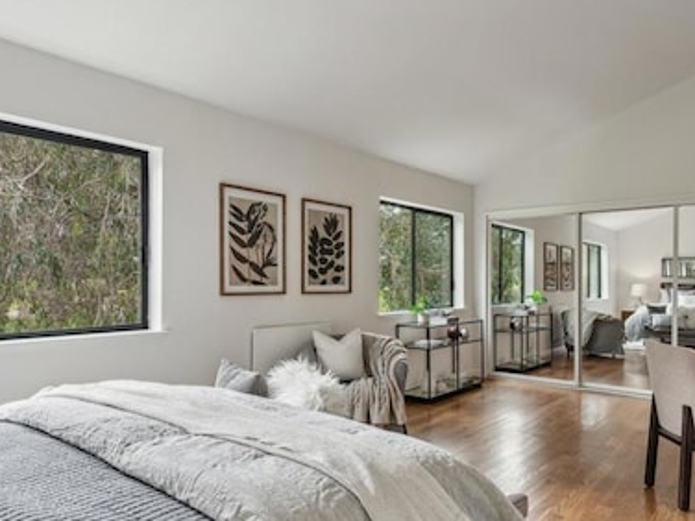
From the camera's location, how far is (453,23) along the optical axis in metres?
3.71

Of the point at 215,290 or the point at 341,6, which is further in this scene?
the point at 215,290

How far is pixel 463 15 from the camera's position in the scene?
11.9 ft

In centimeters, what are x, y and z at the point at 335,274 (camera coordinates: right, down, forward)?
(-11, 12, 503)

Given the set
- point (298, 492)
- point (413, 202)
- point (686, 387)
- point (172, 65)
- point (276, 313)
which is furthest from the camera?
point (413, 202)

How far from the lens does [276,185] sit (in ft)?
14.8

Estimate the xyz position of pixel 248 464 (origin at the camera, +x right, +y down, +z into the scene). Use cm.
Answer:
(-23, 48, 134)

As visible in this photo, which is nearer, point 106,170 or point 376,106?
point 106,170

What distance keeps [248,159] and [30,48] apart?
1579 millimetres

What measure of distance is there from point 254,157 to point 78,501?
3320mm

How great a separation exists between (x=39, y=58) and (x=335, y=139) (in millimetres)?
2430

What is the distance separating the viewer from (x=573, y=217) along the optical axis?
6.14 metres

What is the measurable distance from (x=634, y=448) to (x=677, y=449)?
0.25 metres

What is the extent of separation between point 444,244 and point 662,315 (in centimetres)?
226

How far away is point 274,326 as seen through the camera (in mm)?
4393

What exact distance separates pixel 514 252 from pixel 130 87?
463 cm

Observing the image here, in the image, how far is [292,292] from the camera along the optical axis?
4.62 m

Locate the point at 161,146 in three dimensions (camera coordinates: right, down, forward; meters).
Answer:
(-1.18, -0.72, 3.71)

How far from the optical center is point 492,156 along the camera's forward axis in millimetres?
6214

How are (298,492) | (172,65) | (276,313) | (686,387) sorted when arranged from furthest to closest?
1. (276,313)
2. (172,65)
3. (686,387)
4. (298,492)

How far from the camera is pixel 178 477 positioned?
1.32m

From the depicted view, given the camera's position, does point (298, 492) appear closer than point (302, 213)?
Yes

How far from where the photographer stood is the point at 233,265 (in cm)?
413
